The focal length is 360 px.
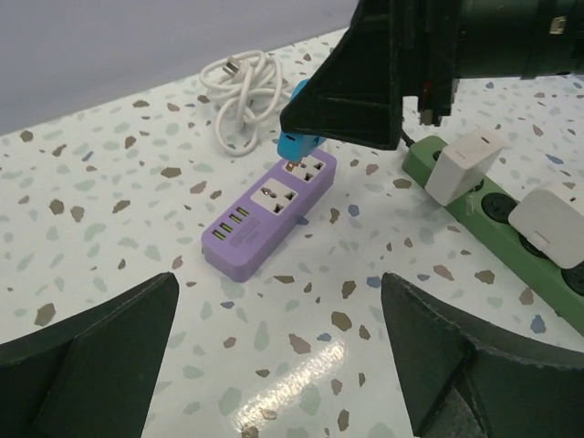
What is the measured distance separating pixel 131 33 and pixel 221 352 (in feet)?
1.318

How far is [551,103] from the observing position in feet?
1.663

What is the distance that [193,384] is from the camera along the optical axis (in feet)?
0.855

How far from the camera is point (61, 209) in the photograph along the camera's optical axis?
1.120ft

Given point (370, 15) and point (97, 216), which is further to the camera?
point (97, 216)

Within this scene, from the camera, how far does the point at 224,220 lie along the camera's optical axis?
311mm

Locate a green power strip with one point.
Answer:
(493, 210)

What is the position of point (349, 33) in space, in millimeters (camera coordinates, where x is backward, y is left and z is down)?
(-175, -25, -93)

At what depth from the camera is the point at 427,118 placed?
7.76 inches

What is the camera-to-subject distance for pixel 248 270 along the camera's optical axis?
303 millimetres

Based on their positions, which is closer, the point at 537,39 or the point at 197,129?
the point at 537,39

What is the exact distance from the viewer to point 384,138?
7.72 inches

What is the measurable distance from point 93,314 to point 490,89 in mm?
580

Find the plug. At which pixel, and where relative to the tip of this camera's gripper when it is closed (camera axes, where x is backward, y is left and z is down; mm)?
[299,144], offset (-95, -9, -77)

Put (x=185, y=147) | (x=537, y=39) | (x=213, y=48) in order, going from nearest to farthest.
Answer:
(x=537, y=39)
(x=185, y=147)
(x=213, y=48)

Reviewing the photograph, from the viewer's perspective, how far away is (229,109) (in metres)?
0.429

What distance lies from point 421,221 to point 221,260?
20.5cm

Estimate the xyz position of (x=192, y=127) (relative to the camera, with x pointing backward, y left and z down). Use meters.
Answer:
(-0.423, 0.125, -0.113)

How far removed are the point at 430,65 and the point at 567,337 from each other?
10.73 inches
